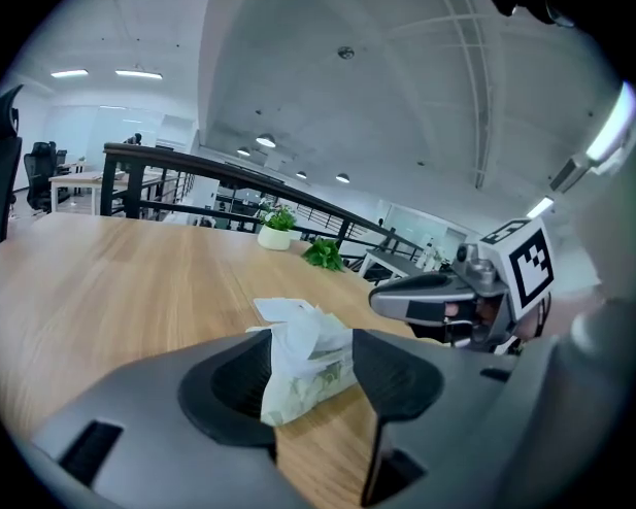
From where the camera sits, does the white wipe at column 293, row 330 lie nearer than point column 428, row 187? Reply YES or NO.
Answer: YES.
